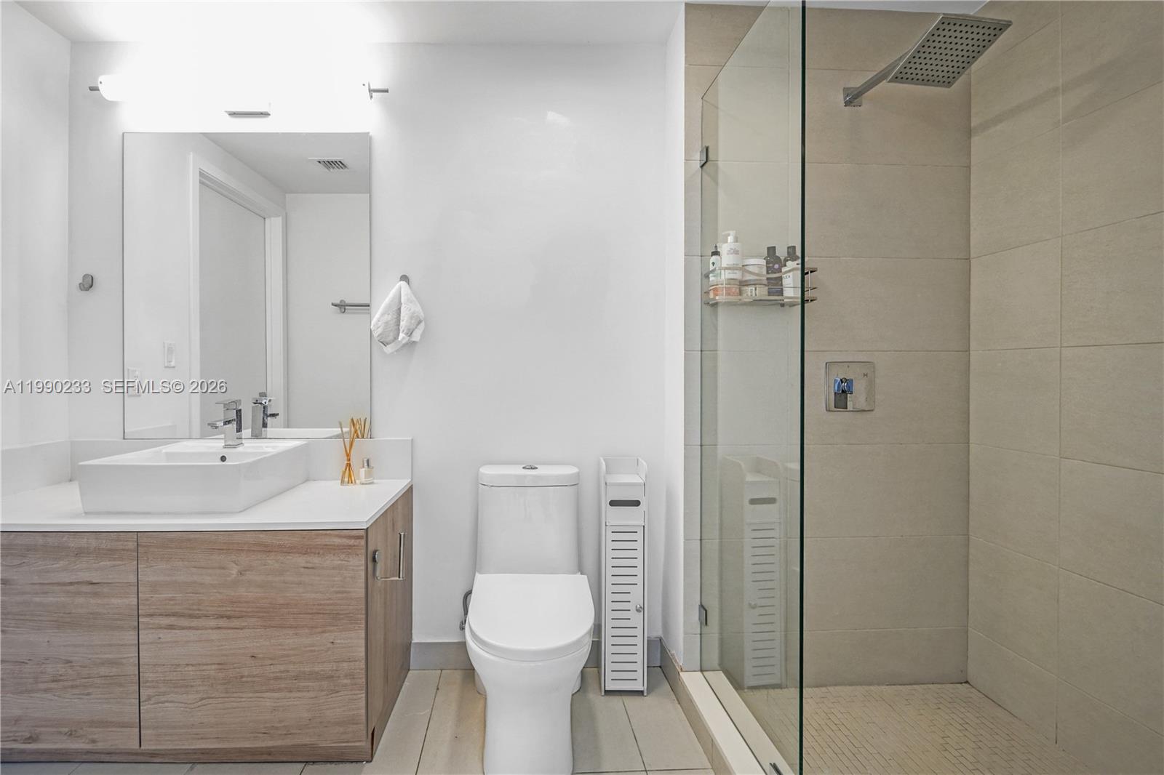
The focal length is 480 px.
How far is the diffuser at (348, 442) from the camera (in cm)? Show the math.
Endpoints: (354, 416), (354, 484)
True span: about 23.6 cm
Span in pixels = 484 - 416 = 68 px
Depth = focal length * true span / span in pixels = 480 * 23.6 / 68 = 166.6 cm
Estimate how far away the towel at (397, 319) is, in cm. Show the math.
Endpoints: (391, 288), (419, 341)
True span: about 21.2 cm
Span in pixels = sqrt((419 - 391)^2 + (341 - 288)^2) = 60 px
Depth = focal length * true span / span in pixels = 480 * 21.2 / 60 = 169.6 cm
